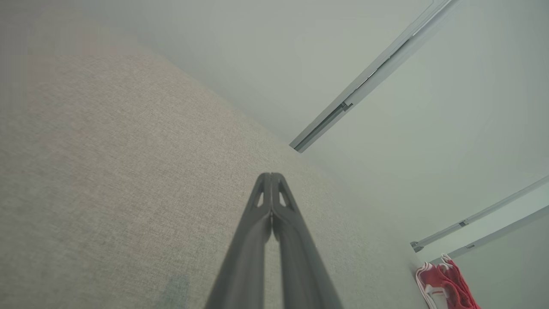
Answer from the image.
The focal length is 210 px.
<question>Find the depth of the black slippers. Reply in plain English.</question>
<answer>I don't see any black slippers in this image.</answer>
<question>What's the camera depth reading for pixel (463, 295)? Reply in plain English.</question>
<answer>Approximately 38.6 cm.</answer>
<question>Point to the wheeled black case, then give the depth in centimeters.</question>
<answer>The camera can't see the wheeled black case from here.</answer>
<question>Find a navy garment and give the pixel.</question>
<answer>I can't see the navy garment here.</answer>
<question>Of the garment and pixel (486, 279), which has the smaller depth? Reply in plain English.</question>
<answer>I'd say the garment.</answer>
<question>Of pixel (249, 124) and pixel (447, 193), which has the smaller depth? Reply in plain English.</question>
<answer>Pixel (249, 124), I think.</answer>
